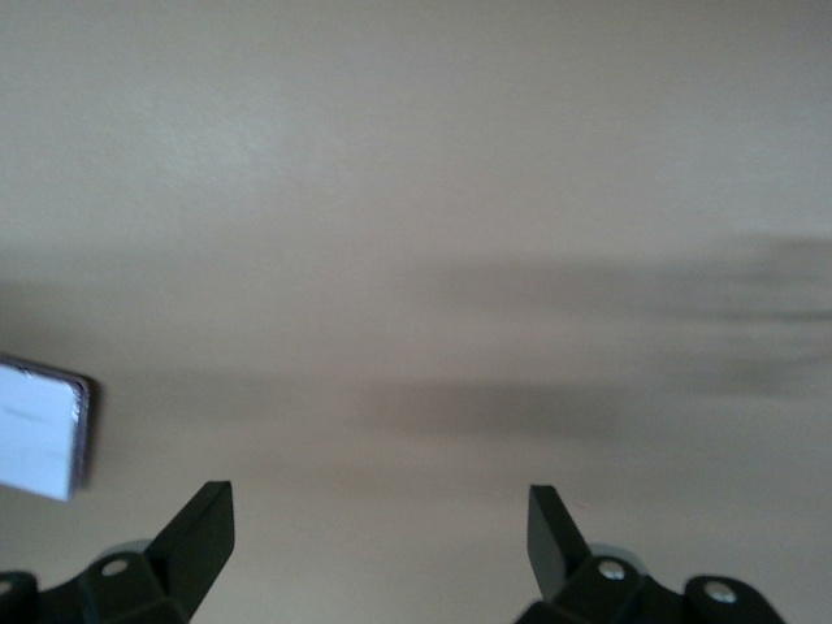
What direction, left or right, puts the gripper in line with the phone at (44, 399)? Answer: That's left.
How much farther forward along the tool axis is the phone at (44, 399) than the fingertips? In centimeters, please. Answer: 16.2 centimeters along the approach axis.
